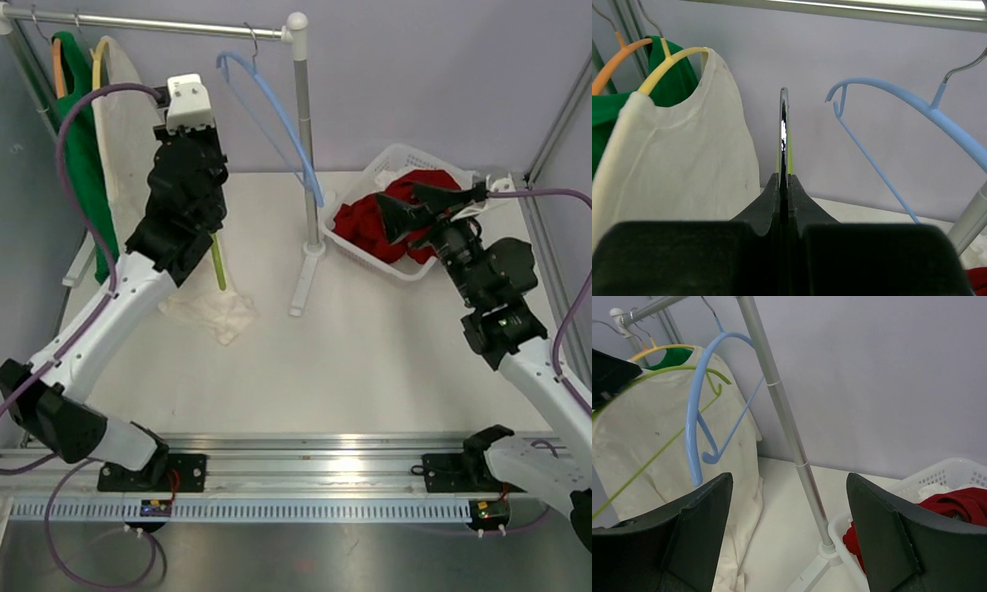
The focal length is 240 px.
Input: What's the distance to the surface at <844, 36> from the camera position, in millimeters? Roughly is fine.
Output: 414 mm
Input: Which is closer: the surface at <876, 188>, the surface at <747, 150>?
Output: the surface at <747, 150>
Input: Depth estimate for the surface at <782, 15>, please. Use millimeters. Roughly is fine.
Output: 415 mm
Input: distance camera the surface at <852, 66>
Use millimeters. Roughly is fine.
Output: 442 mm
